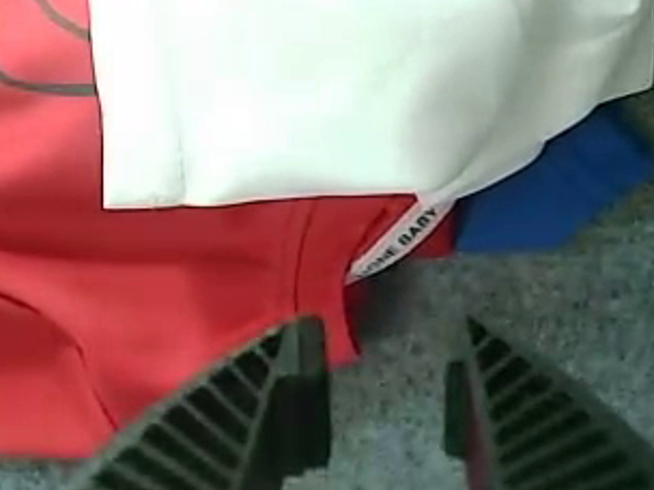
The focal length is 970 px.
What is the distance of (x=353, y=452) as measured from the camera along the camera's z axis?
10.59 inches

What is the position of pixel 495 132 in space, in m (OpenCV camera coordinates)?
(0.035, -0.023, 0.198)

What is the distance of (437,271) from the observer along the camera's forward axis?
0.859 feet

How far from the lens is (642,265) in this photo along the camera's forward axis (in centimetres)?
24.7

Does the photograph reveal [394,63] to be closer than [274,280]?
Yes

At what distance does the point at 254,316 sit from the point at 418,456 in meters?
0.060

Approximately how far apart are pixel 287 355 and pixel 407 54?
0.080 metres

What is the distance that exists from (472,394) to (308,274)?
0.131 meters

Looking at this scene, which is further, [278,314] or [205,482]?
[278,314]

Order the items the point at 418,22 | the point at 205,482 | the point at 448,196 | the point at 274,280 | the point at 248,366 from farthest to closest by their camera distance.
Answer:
the point at 274,280
the point at 448,196
the point at 418,22
the point at 248,366
the point at 205,482

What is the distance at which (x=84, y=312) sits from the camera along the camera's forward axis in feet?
0.822

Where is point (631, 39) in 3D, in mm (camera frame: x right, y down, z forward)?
(67, -45, 207)

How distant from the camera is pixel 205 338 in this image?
0.250 metres

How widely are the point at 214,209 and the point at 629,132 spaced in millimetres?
106

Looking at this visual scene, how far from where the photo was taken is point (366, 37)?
0.605 ft

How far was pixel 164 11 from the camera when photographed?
0.674 feet

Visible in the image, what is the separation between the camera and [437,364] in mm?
262

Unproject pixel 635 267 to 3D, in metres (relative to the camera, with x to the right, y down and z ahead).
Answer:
(0.080, 0.006, 0.248)

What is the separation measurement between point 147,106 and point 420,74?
6.3cm

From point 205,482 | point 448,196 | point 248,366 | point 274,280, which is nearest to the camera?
point 205,482

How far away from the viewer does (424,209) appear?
0.233m

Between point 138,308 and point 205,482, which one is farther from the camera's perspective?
point 138,308

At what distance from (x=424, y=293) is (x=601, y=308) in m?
0.047
